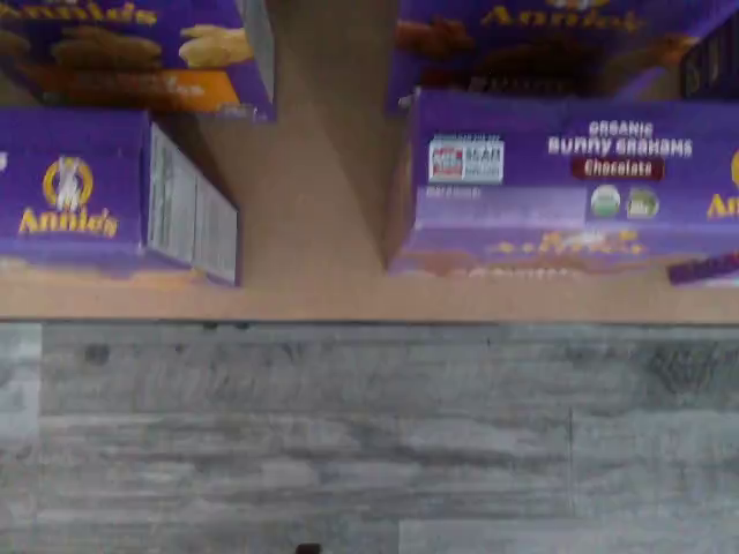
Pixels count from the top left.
sensor-to-plank floor @ (346,438) distance (meters): 0.492
the bottom shelf @ (322,173) camera range (meters): 0.433
depth at point (698,125) (meters): 0.235
point (30,344) observed depth (meters): 0.487
line length the plank floor @ (346,438) to point (717,420) (meters): 0.266
point (441,478) observed depth (meters): 0.493
point (296,441) range from camera (meters): 0.490
